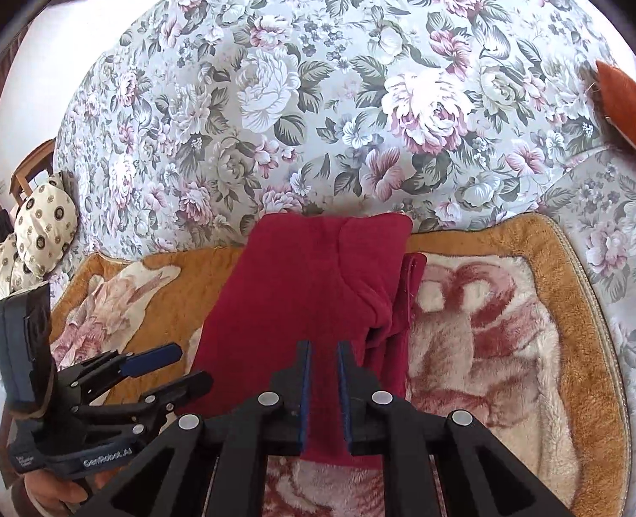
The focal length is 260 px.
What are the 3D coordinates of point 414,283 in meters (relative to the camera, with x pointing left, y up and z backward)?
(-0.096, -0.024, -0.245)

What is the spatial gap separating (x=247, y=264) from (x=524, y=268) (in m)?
0.31

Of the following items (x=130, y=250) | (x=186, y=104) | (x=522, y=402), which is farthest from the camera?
(x=130, y=250)

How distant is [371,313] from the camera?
0.19 meters

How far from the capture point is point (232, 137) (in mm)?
351

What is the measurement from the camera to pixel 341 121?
1.009 ft

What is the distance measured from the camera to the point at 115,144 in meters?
0.41

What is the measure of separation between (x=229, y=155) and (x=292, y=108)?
0.12m

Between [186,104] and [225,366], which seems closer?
[225,366]

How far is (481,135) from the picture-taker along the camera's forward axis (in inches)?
10.01

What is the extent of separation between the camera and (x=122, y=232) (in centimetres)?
48.3

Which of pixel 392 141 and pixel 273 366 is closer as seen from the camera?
pixel 273 366

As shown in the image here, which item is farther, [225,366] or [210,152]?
[210,152]

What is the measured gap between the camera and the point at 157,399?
0.12m

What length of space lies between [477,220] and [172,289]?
47.0cm

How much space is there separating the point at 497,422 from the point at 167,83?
2.102ft

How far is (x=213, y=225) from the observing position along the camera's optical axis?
415 mm

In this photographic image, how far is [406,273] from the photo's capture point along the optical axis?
23.4 centimetres

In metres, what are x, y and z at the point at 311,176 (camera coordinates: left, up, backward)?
(0.009, 0.112, -0.340)

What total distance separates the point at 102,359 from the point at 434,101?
1.504ft

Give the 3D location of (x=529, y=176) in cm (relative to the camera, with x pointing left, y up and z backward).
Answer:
(-27.4, 11.5, -24.3)

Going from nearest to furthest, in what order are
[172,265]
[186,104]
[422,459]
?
[422,459] < [186,104] < [172,265]

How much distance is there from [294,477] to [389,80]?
436 mm
